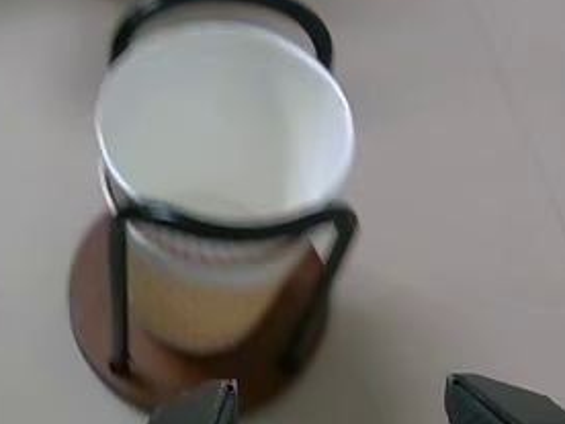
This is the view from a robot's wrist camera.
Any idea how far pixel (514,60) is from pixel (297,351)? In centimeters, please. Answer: 21.4cm.
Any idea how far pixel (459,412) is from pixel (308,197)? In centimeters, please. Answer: 16.8cm.
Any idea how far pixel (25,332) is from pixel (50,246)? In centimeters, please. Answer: 3.9cm.
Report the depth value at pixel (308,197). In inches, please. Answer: 10.3in.
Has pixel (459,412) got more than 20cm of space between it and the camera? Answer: No.
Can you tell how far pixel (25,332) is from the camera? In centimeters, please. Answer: 30.9cm.
